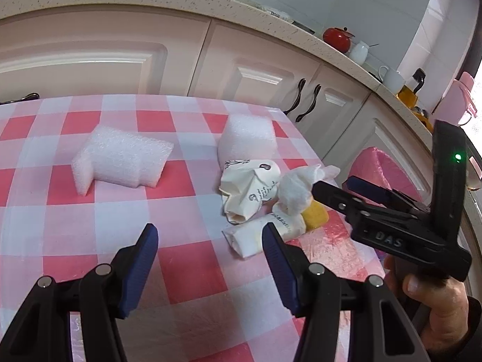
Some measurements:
For someone facing the lens head-on, which arm, right or left, could reach the yellow sponge without crossing their body? Format: JSON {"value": "left"}
Assuming grippers parked at each side edge of the image and the closer one picks things up, will the right gripper pick up the pot at (x=335, y=37)? Format: JSON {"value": "yes"}
With col = int(2 * x / width), which index would the yellow sponge get, column 1 or column 0? Format: JSON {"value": "column 1"}
